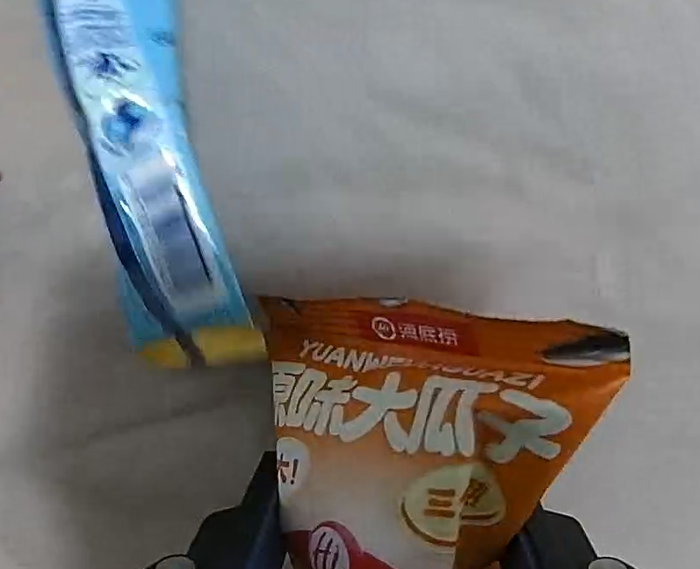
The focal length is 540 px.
sensor-to-pixel (234, 435) distance:
0.101 metres
the orange bag @ (437, 462) z distance from camera:
0.072 metres
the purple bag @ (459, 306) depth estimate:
no purple bag in this image
